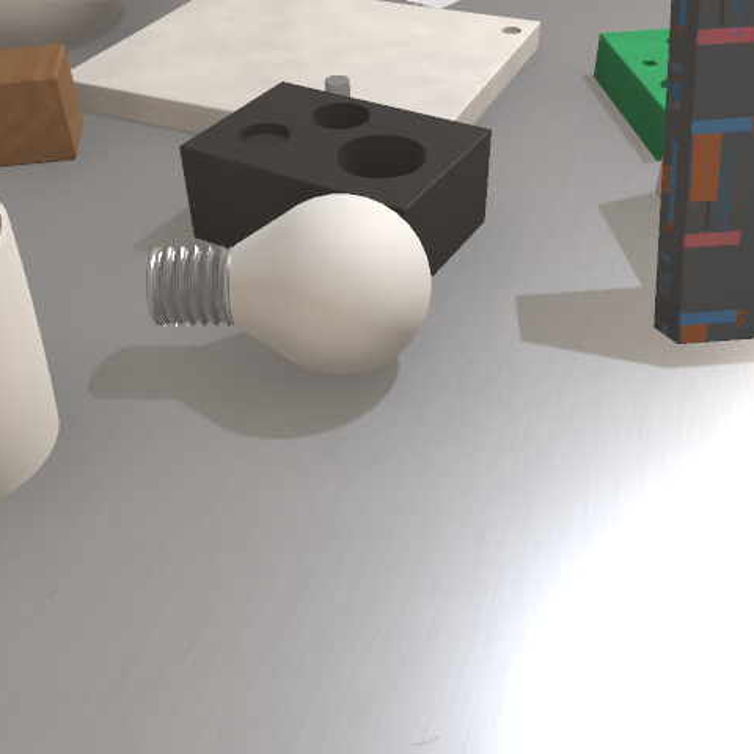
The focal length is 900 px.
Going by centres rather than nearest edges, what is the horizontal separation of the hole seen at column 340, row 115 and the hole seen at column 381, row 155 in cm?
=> around 3.8 centimetres
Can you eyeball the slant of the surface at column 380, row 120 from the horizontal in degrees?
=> around 0°
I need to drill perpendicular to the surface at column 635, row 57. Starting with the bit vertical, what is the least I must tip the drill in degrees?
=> around 0°
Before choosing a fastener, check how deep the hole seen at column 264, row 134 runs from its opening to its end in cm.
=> around 0.4 centimetres
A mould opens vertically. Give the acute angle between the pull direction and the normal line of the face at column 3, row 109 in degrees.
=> around 90°
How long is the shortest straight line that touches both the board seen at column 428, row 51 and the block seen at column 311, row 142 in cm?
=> around 1.4 centimetres
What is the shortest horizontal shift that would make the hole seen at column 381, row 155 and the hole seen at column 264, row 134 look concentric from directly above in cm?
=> around 4.8 centimetres
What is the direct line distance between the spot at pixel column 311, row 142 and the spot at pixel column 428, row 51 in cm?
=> around 16.3 centimetres
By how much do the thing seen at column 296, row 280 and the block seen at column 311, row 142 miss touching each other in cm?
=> around 0.5 centimetres
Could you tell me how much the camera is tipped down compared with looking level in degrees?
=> around 41°
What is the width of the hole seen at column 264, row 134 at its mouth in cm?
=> around 2.0 centimetres
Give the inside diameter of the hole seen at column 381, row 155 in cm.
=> around 3.4 centimetres
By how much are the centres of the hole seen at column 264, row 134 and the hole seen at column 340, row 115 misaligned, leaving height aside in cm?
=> around 3.2 centimetres
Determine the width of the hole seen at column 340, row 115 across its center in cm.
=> around 2.4 centimetres
